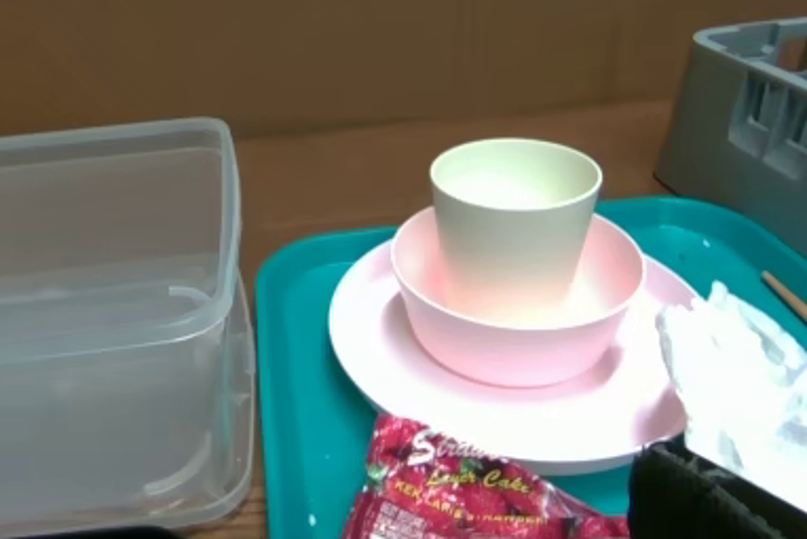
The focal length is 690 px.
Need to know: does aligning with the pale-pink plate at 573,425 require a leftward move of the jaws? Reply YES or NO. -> NO.
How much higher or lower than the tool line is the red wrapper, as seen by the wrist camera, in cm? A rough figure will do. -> About 14 centimeters down.
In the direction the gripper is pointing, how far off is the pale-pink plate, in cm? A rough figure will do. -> Roughly 16 centimeters ahead of the tips.
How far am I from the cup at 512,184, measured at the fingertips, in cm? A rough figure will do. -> roughly 27 centimeters
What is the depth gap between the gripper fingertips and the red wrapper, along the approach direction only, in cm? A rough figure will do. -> Estimated 11 centimeters.
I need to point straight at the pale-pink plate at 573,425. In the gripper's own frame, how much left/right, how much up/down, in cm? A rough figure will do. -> Move 12 centimeters right and 14 centimeters down.
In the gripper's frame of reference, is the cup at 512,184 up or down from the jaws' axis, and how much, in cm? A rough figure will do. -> You'd move 6 centimeters down.
